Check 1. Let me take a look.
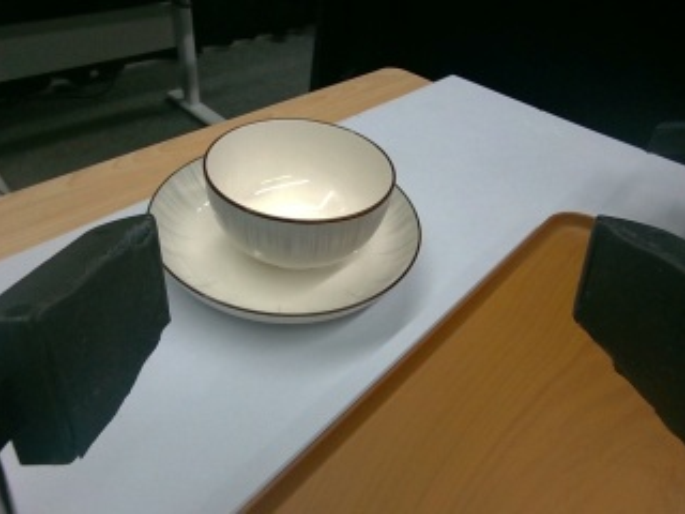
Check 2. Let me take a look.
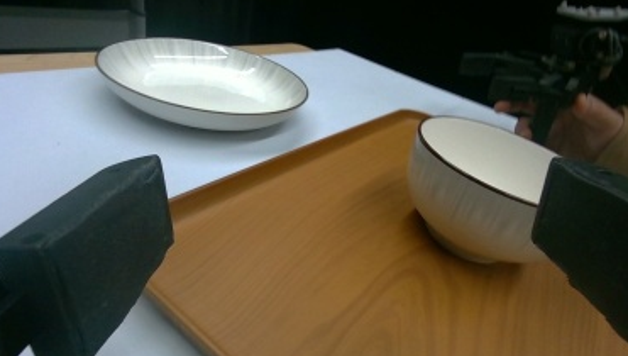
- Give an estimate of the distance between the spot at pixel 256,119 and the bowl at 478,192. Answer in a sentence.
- The spot at pixel 256,119 and the bowl at 478,192 sit about 6.8 inches from each other.
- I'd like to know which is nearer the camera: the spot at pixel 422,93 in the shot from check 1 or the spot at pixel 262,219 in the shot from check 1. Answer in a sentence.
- Of the spot at pixel 422,93 in the shot from check 1 and the spot at pixel 262,219 in the shot from check 1, the shallower in depth is the spot at pixel 262,219 in the shot from check 1.
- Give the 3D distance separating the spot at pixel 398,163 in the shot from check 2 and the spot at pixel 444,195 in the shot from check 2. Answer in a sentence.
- The Euclidean distance from the spot at pixel 398,163 in the shot from check 2 to the spot at pixel 444,195 in the shot from check 2 measures 5.4 inches.
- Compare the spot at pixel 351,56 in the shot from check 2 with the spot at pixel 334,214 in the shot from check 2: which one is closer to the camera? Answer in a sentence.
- Checking the spot at pixel 351,56 in the shot from check 2 against the spot at pixel 334,214 in the shot from check 2, the one with less depth is the spot at pixel 334,214 in the shot from check 2.
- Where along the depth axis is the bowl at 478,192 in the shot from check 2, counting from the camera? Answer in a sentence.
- The z-distance from the camera to the bowl at 478,192 in the shot from check 2 is 7.2 inches.
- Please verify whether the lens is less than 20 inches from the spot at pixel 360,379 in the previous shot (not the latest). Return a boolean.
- True
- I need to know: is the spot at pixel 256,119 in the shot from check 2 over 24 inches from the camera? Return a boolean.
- False
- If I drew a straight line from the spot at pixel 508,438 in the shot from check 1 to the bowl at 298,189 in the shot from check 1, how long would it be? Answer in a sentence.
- The distance from the spot at pixel 508,438 in the shot from check 1 to the bowl at 298,189 in the shot from check 1 is 8.5 inches.
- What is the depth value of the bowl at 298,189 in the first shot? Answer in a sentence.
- The range from the camera to the bowl at 298,189 in the first shot is 13.7 inches.
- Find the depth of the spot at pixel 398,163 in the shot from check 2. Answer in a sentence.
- Looking through the camera, the spot at pixel 398,163 in the shot from check 2 is about 13.1 inches away.
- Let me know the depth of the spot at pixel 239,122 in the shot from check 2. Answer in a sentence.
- In camera coordinates, the spot at pixel 239,122 in the shot from check 2 has a depth of 11.2 inches.
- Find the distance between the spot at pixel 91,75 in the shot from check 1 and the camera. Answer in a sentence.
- The camera is separated from the spot at pixel 91,75 in the shot from check 1 by 77.9 inches.
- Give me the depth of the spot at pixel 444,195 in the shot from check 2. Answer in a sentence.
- Relative to the camera, the spot at pixel 444,195 in the shot from check 2 sits at a depth of 7.8 inches.
